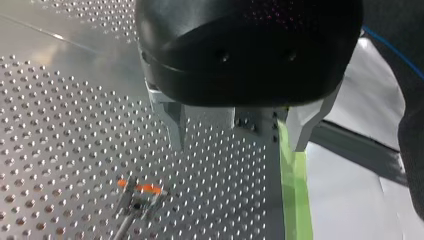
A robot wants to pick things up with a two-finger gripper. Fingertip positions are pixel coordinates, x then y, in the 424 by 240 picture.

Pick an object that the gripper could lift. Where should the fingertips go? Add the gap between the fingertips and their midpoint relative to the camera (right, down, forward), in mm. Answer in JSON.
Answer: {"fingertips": [[98, 193], [179, 209]], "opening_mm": 67, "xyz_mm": [-62, 59, 250]}

